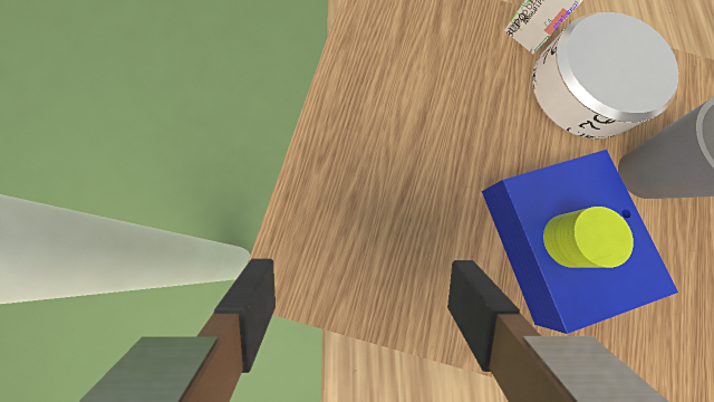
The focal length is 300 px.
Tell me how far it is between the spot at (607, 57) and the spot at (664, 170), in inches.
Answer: 3.2
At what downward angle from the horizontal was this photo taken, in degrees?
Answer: 77
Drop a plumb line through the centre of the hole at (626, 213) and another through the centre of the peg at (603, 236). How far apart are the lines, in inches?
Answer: 1.7
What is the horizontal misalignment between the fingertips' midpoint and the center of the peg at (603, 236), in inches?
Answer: 5.1
